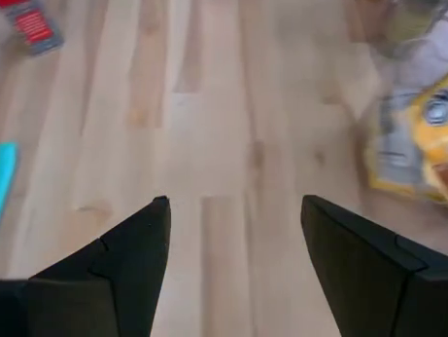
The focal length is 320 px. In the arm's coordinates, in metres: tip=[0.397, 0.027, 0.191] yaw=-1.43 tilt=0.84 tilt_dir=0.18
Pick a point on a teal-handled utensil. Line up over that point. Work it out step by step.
Teal-handled utensil: at (6, 158)
Spot straight below the gripper: (233, 282)
Offset right in the picture ≈ -0.227 m
Offset up in the picture ≈ 0.113 m
Picture right, in the arm's axes = (cos(yaw), sin(yaw)) = (cos(-1.43), sin(-1.43)) = (0.140, -0.990)
Picture up, in the arm's axes = (-sin(yaw), cos(yaw)) = (0.990, 0.140)
Move = offset right · picture right + offset up · picture up = -0.227 · (0.140, -0.990) + 0.113 · (0.990, 0.140) = (0.080, 0.241) m
New position = tip + move = (0.397, 0.027) + (0.080, 0.241) = (0.477, 0.268) m
Length of the move = √(0.080² + 0.241²) = 0.254 m
Lined up already (within 0.02 m)? 0.254 ≥ 0.02, so no
